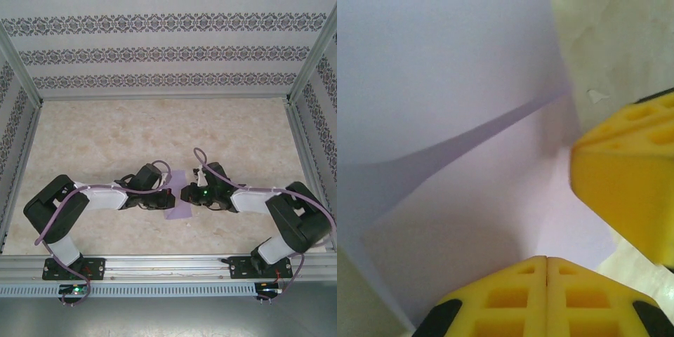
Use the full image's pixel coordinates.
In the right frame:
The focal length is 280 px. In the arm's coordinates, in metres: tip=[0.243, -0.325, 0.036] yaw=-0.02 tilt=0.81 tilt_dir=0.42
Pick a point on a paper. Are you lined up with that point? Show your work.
Paper: at (465, 105)
Going straight down, the gripper lands at: (508, 251)
Error right in the image ≈ -0.016 m
Error up in the image ≈ 0.056 m
Image right, in the arm's axes = (cos(yaw), sin(yaw)) = (cos(-0.02), sin(-0.02)) = (1.000, -0.020)
Image up, in the arm's axes = (-sin(yaw), cos(yaw)) = (0.020, 1.000)
Move = error right * image right + error up * image up = -0.016 * (1.000, -0.020) + 0.056 * (0.020, 1.000) = (-0.015, 0.056) m
Target = tip + move = (0.243, -0.325) + (-0.015, 0.056) = (0.228, -0.269) m
Length of the move = sqrt((-0.015)^2 + 0.056^2) = 0.058 m
Lined up (within 0.02 m)? 0.058 >= 0.02, so no
